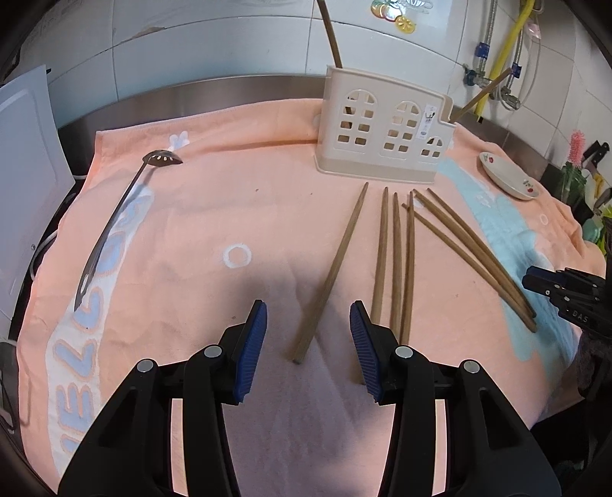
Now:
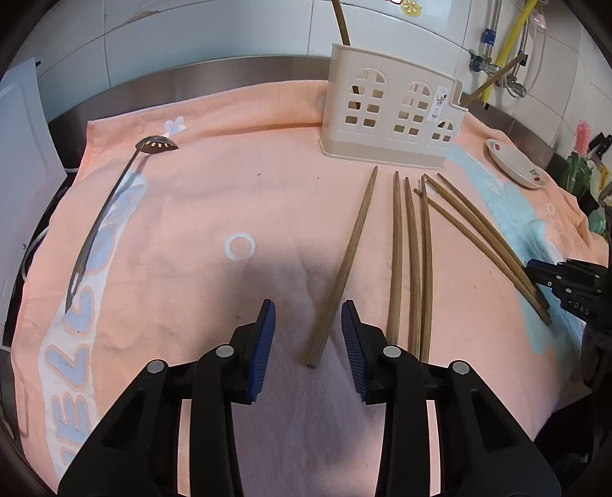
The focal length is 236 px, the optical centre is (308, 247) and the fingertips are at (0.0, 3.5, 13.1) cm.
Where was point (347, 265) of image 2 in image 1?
[333, 274]
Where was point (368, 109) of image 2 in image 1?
[359, 128]
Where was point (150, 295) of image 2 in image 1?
[154, 297]
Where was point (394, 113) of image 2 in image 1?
[384, 132]
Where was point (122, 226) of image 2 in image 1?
[130, 234]
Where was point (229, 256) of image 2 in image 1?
[227, 264]
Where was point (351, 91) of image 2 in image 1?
[343, 112]
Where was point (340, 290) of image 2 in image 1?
[325, 297]
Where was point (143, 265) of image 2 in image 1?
[149, 270]
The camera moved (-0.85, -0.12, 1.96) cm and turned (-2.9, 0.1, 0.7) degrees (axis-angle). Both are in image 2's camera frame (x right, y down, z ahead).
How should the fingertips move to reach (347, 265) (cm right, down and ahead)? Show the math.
Match in image 1: (333, 274)
Lens distortion: small
Without the rotation = (333, 274) rotated by (2.9, -0.1, -0.7) degrees = (333, 262)
Disparity in x = 333 − 347 = -14 px
Pixels from centre = 333 − 308 = 25 px
Depth = (focal length × move right − pixels from centre × move ahead) / disparity = (236 × (-0.85) − 25 × 1.96) / (-14) = (-200.6 − 49) / (-14) = -249.6 / (-14) = 17.8 cm
Right of the camera = (x − centre x) × depth / focal length = (347 − 308) × 17.8 / 236 = 2.9 cm
Down from the camera = (y − centre y) × depth / focal length = (265 − 247) × 17.8 / 236 = 1.4 cm
Offset = (right, down, depth) − fingertips = (2.9, 1.4, 17.8) − (0.0, 3.5, 13.1) = (2.9, -2.1, 4.7) cm
Is that point where the fingertips would close? no
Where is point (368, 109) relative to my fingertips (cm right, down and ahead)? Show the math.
Match in image 1: (359, 128)
Lens distortion: too large to triangulate
Estimated depth ≈ 23.0 cm
Right of the camera ≈ 6.9 cm
Down from the camera ≈ -15.8 cm
Offset = (right, down, depth) − fingertips = (6.9, -15.8, 23.0) − (0.0, 3.5, 13.1) = (6.9, -19.3, 9.9) cm
Is that point where the fingertips would close? no
